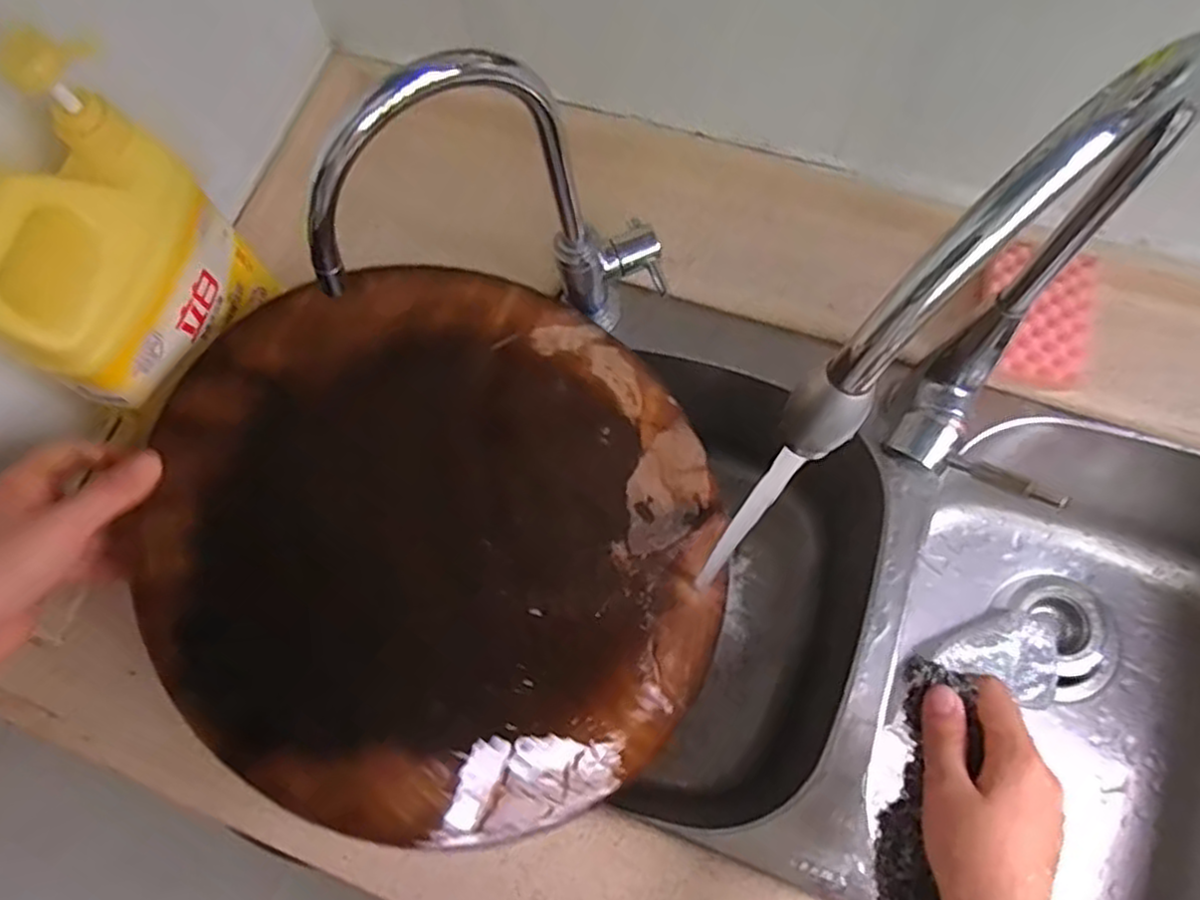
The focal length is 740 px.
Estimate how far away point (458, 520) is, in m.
0.45
